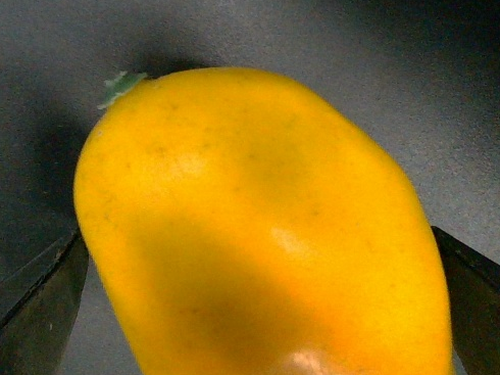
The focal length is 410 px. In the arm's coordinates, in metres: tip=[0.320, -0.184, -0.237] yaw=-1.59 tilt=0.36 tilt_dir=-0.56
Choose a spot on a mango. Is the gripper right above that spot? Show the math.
Mango: pixel (262, 233)
Going straight down, the gripper lands at: (244, 237)
Error right in the image ~ -0.005 m, ignoring height (the point only appears right of the landing spot because of the viewpoint)
Error up in the image ~ 0.015 m
Image right, in the arm's axes = (cos(yaw), sin(yaw)) = (cos(-1.59), sin(-1.59)) = (-0.019, -1.000)
Image up, in the arm's axes = (-sin(yaw), cos(yaw)) = (1.000, -0.019)
Move = error right * image right + error up * image up = -0.005 * (-0.019, -1.000) + 0.015 * (1.000, -0.019) = (0.015, 0.005) m
Goal = tip + move = (0.320, -0.184) + (0.015, 0.005) = (0.335, -0.179) m
Distance to move = sqrt(0.015**2 + 0.005**2) = 0.016 m
Lined up (within 0.02 m)? 0.016 < 0.02, so yes
